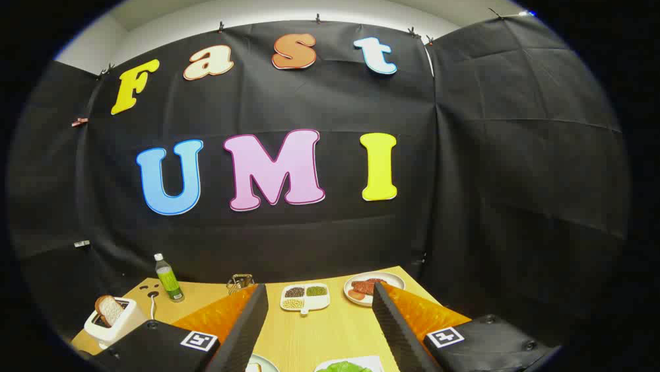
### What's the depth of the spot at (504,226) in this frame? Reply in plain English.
The spot at (504,226) lies at roughly 618 millimetres from the camera.

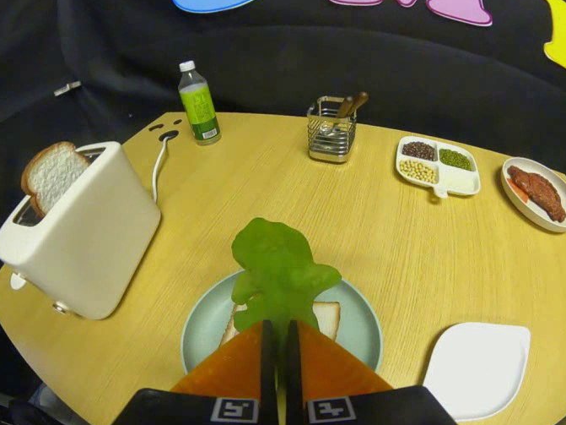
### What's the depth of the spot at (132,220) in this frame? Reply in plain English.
The spot at (132,220) lies at roughly 323 millimetres from the camera.

